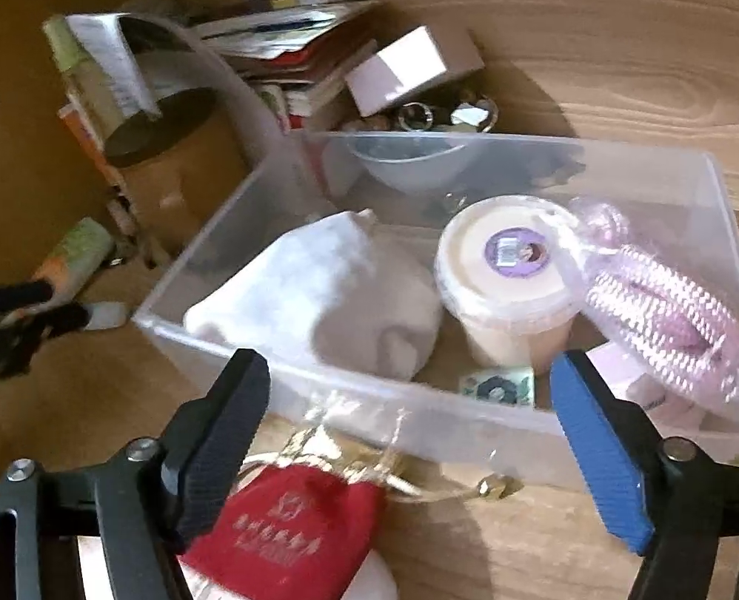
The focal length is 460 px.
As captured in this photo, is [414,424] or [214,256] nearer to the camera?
[414,424]

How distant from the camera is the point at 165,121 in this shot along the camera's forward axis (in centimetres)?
26.8

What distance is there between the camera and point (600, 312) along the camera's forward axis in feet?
0.38

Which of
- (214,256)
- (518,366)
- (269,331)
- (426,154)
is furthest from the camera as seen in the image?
(426,154)

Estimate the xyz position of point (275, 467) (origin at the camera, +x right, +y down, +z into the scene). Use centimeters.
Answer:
(-4.6, 8.1, 20.7)

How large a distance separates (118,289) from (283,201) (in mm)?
182

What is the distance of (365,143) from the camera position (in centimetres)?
26.8

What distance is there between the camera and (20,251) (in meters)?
0.34

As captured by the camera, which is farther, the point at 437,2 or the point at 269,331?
the point at 437,2

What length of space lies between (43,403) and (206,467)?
306 millimetres

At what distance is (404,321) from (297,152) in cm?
14.9

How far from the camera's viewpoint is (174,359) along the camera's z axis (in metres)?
0.22

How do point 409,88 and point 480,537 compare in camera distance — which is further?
point 409,88

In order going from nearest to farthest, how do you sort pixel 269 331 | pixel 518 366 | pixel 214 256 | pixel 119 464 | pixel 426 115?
1. pixel 119 464
2. pixel 269 331
3. pixel 518 366
4. pixel 214 256
5. pixel 426 115

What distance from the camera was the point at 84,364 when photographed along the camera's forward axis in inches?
11.82

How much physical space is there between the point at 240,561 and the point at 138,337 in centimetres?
20.7

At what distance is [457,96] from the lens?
0.945 feet

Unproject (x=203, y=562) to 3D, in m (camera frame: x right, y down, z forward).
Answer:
(-0.067, 0.106, 0.153)

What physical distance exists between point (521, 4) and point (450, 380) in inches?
9.78

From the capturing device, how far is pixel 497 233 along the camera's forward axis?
0.19m

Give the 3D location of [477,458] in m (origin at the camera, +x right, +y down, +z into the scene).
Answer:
(0.043, 0.066, 0.177)

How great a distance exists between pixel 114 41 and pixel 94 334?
0.23m

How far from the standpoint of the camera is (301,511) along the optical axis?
0.544ft
